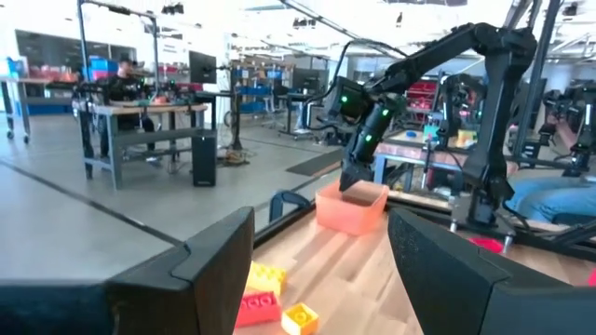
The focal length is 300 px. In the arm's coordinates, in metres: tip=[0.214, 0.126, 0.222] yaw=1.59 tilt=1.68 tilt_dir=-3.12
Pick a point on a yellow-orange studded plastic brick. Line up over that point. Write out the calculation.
Yellow-orange studded plastic brick: at (265, 280)
Going straight down, the gripper lands: below the picture
Error right in the picture: about -0.050 m
Error up in the picture: about 0.293 m
Picture right, in the arm's axes = (cos(yaw), sin(yaw)) = (cos(1.59), sin(1.59)) = (-0.019, 1.000)
Picture up, in the arm's axes = (-sin(yaw), cos(yaw)) = (-1.000, -0.019)
Move = error right * picture right + error up * picture up = -0.050 * (-0.019, 1.000) + 0.293 * (-1.000, -0.019) = (-0.292, -0.056) m
Target = tip + move = (0.214, 0.126) + (-0.292, -0.056) = (-0.078, 0.070) m
Length of the move = sqrt((-0.292)^2 + (-0.056)^2) = 0.297 m
Lined up already (within 0.02 m)? 0.297 >= 0.02, so no
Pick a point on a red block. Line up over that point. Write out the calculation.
Red block: at (259, 311)
Going straight down, the gripper lands: below the picture
Error right in the picture: about -0.051 m
Error up in the picture: about 0.222 m
Picture right, in the arm's axes = (cos(yaw), sin(yaw)) = (cos(1.59), sin(1.59)) = (-0.019, 1.000)
Picture up, in the arm's axes = (-sin(yaw), cos(yaw)) = (-1.000, -0.019)
Move = error right * picture right + error up * picture up = -0.051 * (-0.019, 1.000) + 0.222 * (-1.000, -0.019) = (-0.221, -0.055) m
Target = tip + move = (0.214, 0.126) + (-0.221, -0.055) = (-0.007, 0.071) m
Length of the move = sqrt((-0.221)^2 + (-0.055)^2) = 0.228 m
Lined up already (within 0.02 m)? 0.228 >= 0.02, so no
